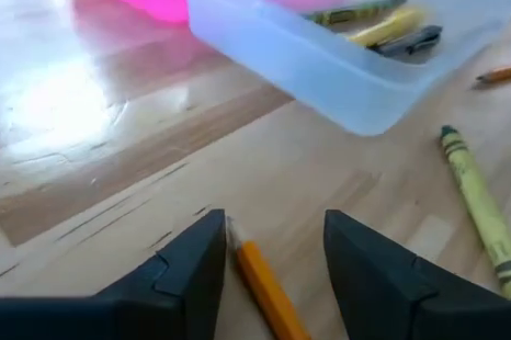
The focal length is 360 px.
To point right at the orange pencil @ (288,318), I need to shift 2mm to the right and 17mm down.
